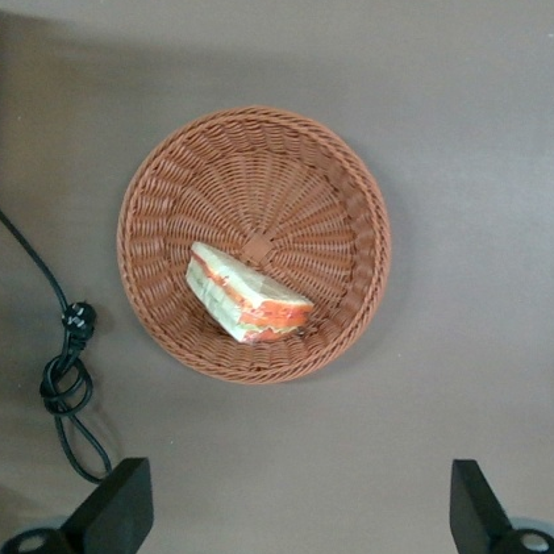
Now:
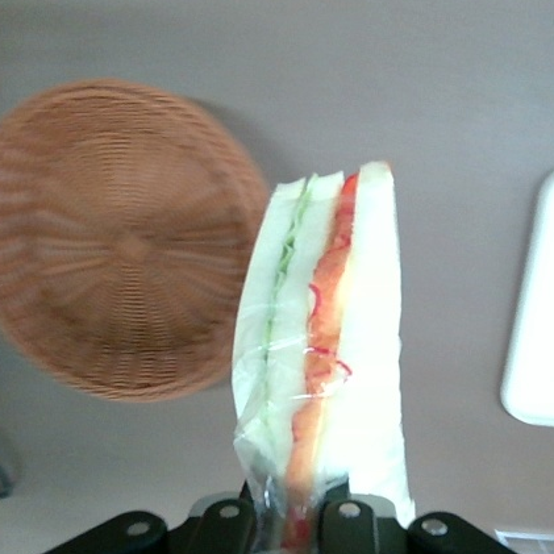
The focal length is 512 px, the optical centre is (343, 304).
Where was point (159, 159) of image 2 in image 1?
[288, 176]
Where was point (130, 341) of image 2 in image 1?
hidden
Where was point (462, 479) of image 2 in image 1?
[531, 473]
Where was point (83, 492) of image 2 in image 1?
[177, 480]
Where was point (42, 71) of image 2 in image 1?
[195, 102]
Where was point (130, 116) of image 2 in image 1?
[273, 138]
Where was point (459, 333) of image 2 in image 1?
[532, 335]
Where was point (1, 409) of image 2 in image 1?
[113, 396]
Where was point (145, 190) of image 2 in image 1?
[272, 200]
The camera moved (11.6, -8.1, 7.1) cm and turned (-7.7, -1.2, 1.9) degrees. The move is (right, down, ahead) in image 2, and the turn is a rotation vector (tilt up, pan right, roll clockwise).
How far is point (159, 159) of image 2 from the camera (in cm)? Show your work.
Match in image 1: (288, 176)
Lens distortion: small
With the camera's turn undone = (288, 176) rotated by (7.7, 1.2, -1.9) degrees = (291, 102)
Parallax in x = 291 - 159 = 132 px
Pixels from centre = 291 - 343 = -52 px
Depth = (focal length × move right - pixels from centre × move ahead) / parallax = (512 × 11.6 - (-52) × 7.1) / 132 = (5939.2 - (-369.2)) / 132 = 6308.4 / 132 = 47.8 cm
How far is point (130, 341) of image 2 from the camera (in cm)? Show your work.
Match in image 1: hidden, so can't triangulate
Depth ≈ 51.9 cm
